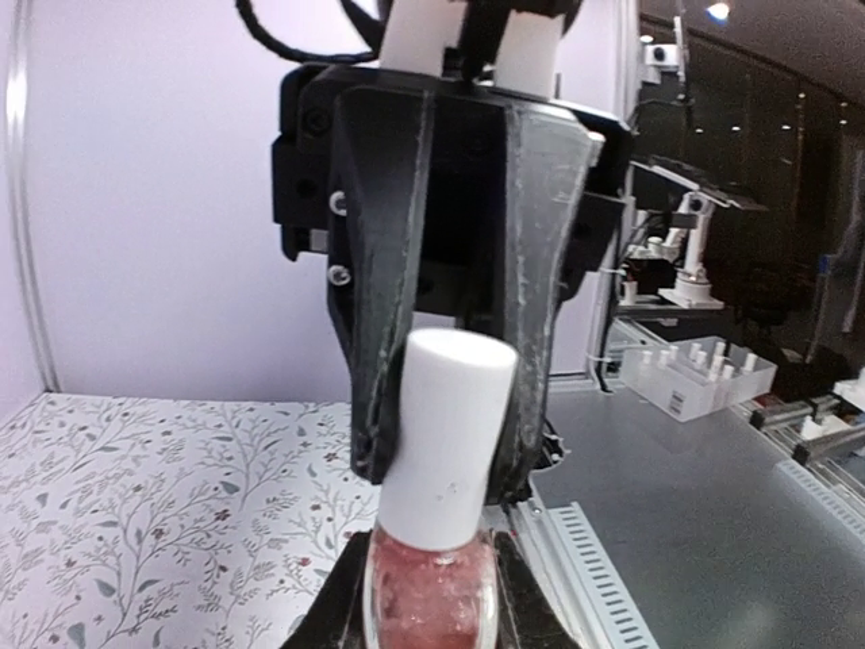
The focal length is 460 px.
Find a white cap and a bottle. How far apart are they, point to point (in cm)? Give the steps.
White cap: at (457, 372), depth ≈ 5.7 cm
Bottle: at (430, 591), depth ≈ 6.3 cm
Difference across the image ≈ 3.6 cm
Depth difference = 6.3 - 5.7 = 0.6 cm
Straight-line distance = √(difference across the image² + depth difference²) = √(3.6² + 0.6²) = 3.6 cm
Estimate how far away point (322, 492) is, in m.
0.487
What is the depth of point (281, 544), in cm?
40.5
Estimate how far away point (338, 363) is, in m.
0.728
